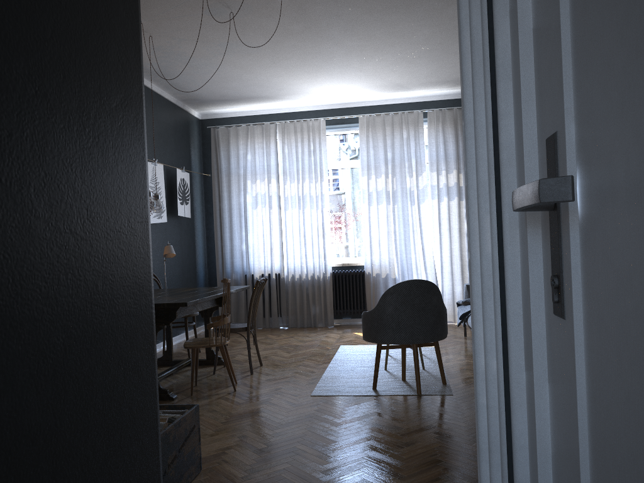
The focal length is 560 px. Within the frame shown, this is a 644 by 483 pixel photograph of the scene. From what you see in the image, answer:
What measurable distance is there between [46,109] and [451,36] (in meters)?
4.55

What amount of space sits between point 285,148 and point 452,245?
255cm

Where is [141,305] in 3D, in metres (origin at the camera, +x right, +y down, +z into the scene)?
(-0.65, 0.20, 2.00)

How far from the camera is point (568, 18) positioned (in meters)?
0.59

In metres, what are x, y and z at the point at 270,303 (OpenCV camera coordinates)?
(-0.70, 0.72, 7.58)

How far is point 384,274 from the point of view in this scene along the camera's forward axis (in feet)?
23.9

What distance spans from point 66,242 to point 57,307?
0.61 feet

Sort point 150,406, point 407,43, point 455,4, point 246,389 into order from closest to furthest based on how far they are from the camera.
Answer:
point 150,406 → point 246,389 → point 455,4 → point 407,43

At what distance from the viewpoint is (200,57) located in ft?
18.1

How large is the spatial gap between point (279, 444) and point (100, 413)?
151 cm

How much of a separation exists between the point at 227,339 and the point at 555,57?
3.91m

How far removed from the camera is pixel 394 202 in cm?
726

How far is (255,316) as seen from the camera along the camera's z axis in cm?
504

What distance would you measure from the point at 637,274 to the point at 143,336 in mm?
1817

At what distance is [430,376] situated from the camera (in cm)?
441

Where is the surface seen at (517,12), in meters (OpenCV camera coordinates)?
(0.25, -0.30, 0.71)

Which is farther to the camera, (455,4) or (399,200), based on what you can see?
(399,200)

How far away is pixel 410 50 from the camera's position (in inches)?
221

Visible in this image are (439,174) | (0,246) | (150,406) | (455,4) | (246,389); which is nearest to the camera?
(0,246)

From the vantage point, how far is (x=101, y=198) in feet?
5.79

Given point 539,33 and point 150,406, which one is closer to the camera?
point 539,33

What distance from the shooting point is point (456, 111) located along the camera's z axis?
7148 mm
